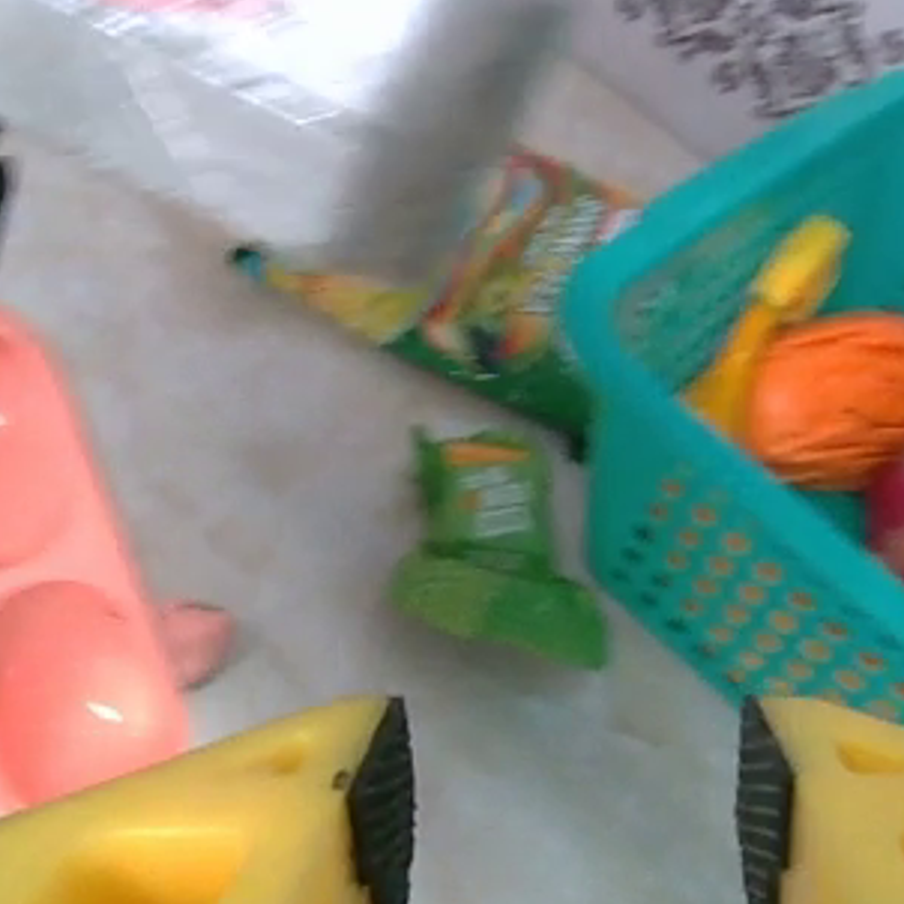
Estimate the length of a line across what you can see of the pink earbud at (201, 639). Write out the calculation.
Real span ≈ 1.9 cm
Endpoints: (190, 603), (213, 674)
Span in pixels = √((213 - 190)² + (674 - 603)²) = 75 px
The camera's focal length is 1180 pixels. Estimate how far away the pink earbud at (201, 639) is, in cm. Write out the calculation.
Depth = focal length · real span / span in pixels = 1180 · 1.9 / 75 = 29.9 cm
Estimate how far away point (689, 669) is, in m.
0.354
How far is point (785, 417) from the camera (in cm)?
37.2
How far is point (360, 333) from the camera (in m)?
0.404
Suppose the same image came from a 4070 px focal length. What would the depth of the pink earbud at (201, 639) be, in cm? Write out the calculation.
Depth = focal length · real span / span in pixels = 4070 · 1.9 / 75 = 103.1 cm
